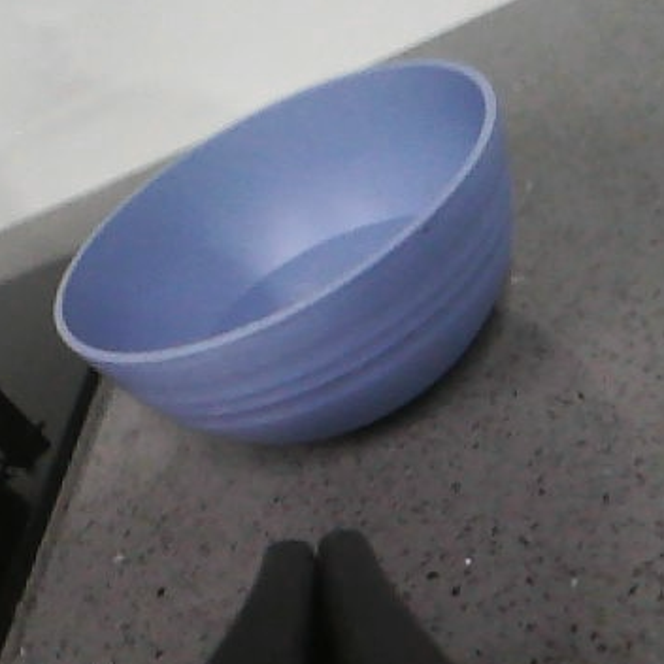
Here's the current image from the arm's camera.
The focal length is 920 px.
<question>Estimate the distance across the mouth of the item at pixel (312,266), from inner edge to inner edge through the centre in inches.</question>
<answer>5.6</answer>
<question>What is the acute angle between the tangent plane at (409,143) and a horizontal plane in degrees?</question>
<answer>74</answer>
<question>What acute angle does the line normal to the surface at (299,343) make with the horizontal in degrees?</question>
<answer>11</answer>
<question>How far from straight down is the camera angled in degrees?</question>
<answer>58</answer>
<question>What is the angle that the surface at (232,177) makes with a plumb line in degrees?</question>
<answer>12</answer>
